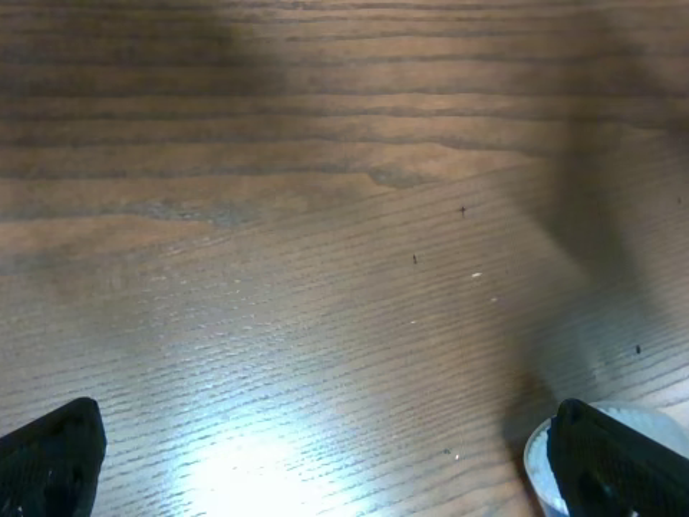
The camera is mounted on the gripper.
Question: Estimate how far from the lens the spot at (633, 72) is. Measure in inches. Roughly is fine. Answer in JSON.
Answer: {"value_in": 12}

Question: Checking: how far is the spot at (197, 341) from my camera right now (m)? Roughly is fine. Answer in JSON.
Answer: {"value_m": 0.20}

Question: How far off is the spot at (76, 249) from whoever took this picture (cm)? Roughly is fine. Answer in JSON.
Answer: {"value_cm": 18}

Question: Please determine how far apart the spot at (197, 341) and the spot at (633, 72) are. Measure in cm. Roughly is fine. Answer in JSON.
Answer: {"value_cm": 30}

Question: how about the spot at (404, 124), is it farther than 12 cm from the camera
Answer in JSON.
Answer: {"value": true}

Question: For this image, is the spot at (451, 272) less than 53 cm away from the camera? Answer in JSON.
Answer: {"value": true}

